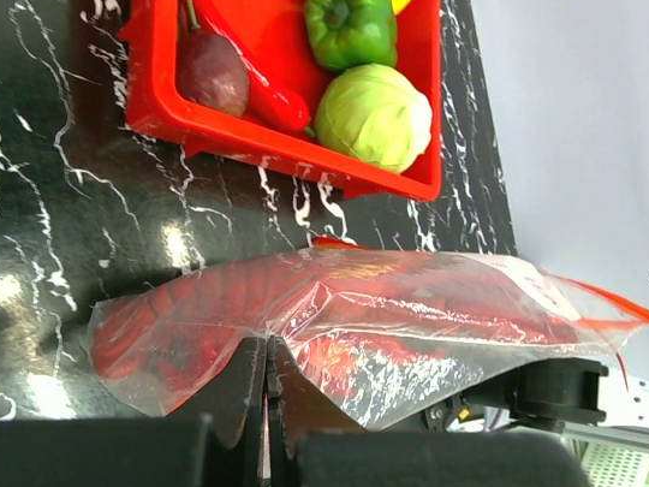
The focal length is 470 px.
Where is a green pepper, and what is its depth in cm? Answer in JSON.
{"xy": [350, 23], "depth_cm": 38.3}
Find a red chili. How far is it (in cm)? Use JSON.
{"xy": [275, 104], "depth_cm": 36.4}
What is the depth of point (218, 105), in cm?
29.8
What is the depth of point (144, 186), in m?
0.327
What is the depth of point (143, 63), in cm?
25.6
